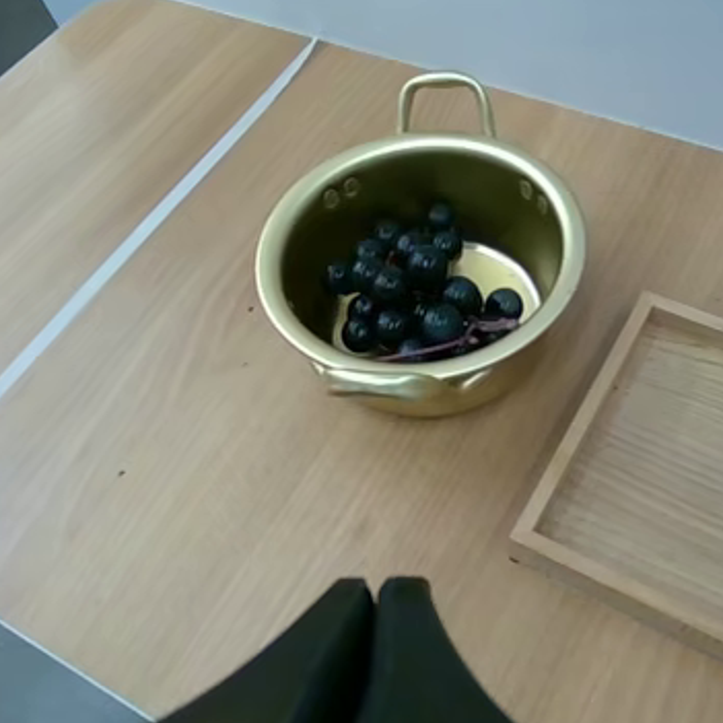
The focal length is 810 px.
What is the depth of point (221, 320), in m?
0.476
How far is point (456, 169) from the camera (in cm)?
45.1
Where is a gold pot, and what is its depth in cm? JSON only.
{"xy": [520, 219], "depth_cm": 45.3}
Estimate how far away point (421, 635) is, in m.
0.099
